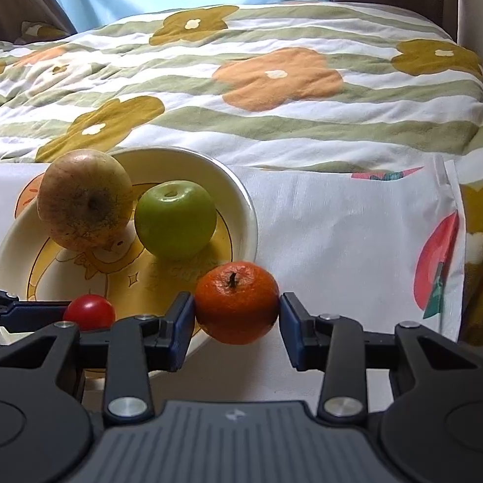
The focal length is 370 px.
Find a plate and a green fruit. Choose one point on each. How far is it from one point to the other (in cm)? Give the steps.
Plate: pixel (33, 267), depth: about 26.2 cm
Green fruit: pixel (175, 216), depth: about 22.2 cm
Offset across the image: about 13.2 cm
Depth offset = 26.2 - 22.2 = 4.0 cm
Total distance = sqrt(offset across the image^2 + depth offset^2) = sqrt(13.2^2 + 4.0^2) = 13.8 cm
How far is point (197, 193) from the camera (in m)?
0.23
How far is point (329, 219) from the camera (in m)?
0.26
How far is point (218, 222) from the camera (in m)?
0.26
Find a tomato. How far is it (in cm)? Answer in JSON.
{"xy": [90, 312], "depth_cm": 19.1}
